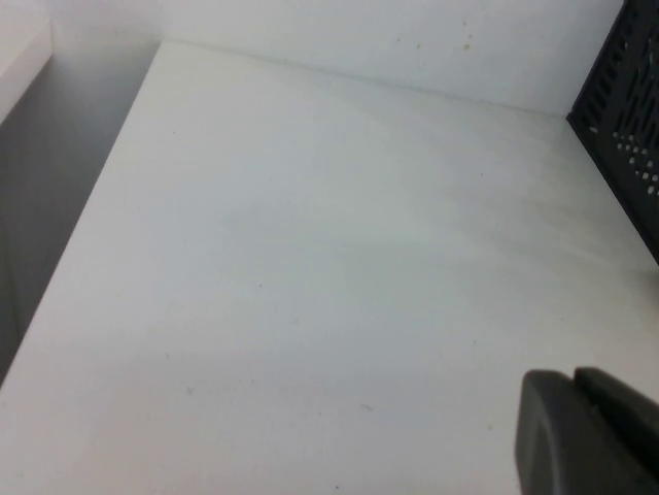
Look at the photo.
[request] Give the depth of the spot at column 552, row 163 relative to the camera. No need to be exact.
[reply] 547 millimeters.
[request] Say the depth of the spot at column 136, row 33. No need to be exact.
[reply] 556 millimeters.
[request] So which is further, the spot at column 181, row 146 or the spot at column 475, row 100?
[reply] The spot at column 475, row 100.
